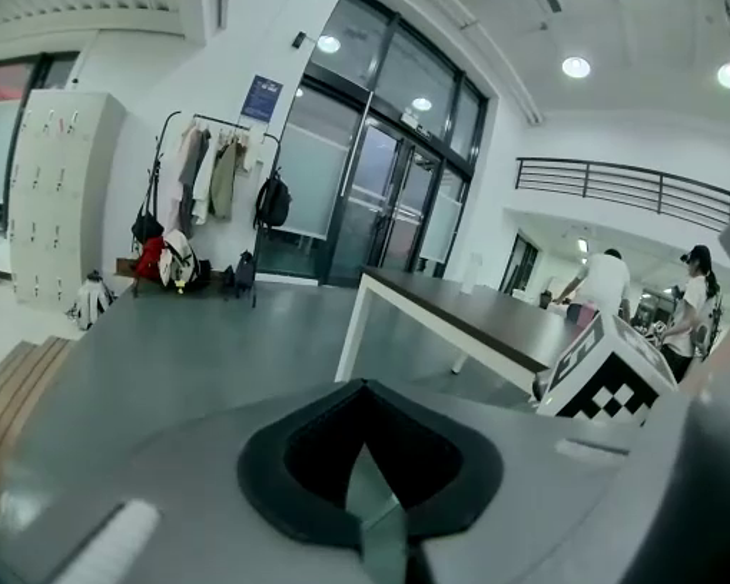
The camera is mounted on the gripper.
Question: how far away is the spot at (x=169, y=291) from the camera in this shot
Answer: It's 151.8 cm away.

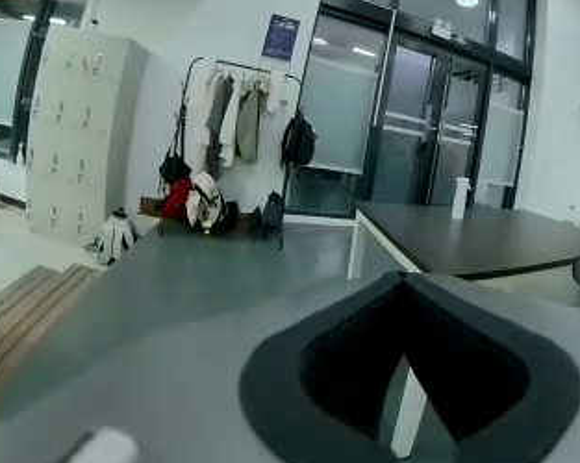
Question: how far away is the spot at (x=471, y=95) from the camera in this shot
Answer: It's 293.0 cm away.

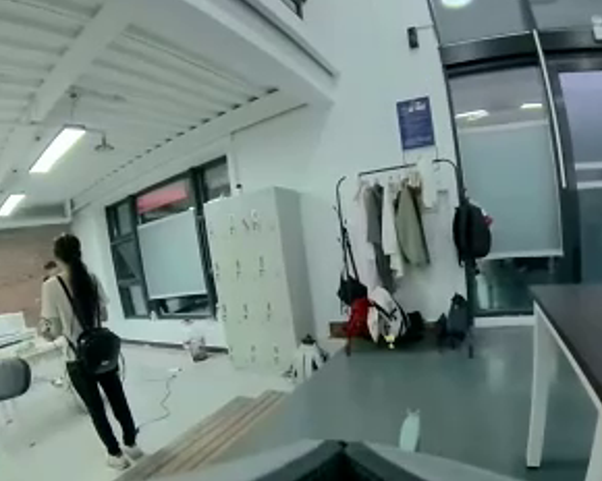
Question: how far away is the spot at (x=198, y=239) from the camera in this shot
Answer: It's 440.1 cm away.

